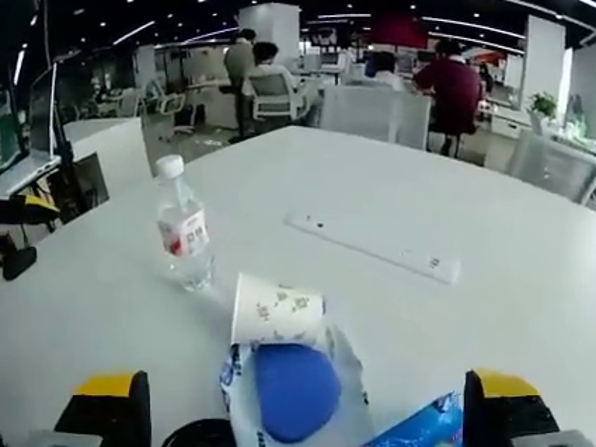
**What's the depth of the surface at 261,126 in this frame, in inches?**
114.3 inches from the camera.

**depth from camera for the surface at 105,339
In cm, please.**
Approximately 29.9 centimeters.

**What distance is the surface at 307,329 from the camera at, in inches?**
I'd estimate 10.6 inches.

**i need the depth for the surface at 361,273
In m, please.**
Maybe 0.410 meters.

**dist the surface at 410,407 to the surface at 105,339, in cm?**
roughly 36.6 centimeters

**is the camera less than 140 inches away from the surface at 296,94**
Yep

